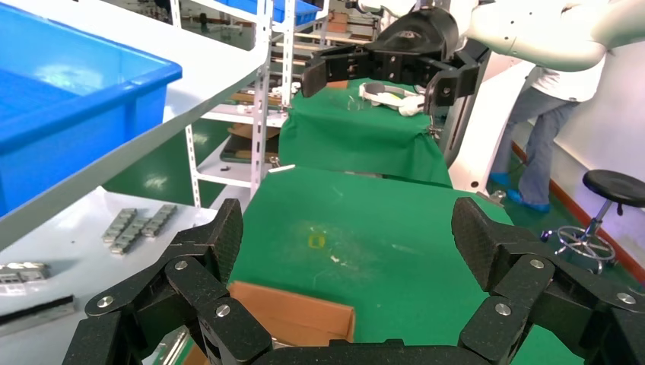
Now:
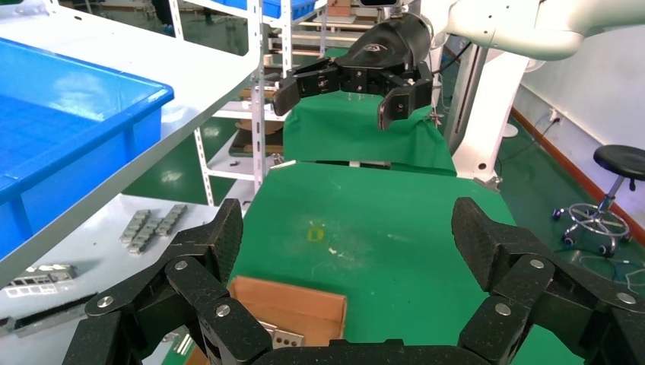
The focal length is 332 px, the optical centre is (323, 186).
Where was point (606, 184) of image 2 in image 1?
[593, 208]
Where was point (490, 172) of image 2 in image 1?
[482, 190]
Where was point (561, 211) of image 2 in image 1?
[549, 232]
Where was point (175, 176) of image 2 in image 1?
[160, 180]
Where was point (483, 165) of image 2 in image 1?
[475, 183]
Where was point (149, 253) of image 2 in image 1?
[133, 254]
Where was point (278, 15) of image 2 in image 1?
[281, 19]
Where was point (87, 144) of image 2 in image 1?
[85, 111]
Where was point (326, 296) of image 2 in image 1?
[333, 306]
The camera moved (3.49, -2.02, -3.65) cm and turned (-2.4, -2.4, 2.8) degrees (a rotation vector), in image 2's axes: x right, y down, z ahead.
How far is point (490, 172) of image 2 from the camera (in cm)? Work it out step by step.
Same point in image 1: (482, 190)
Lens distortion: small
With the camera's turn undone = (482, 190) rotated by (2.4, 2.4, -2.8) degrees = (499, 168)
Disparity in x = 499 − 490 = 9 px, too small to triangulate
Estimated depth ≈ 191.3 cm
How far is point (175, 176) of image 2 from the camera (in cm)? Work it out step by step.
Same point in image 1: (160, 180)
Lens distortion: small
With the camera's turn undone = (160, 180) rotated by (2.4, 2.4, -2.8) degrees = (176, 174)
Disparity in y = 174 − 176 = -2 px, too small to triangulate
Estimated depth ≈ 229.2 cm
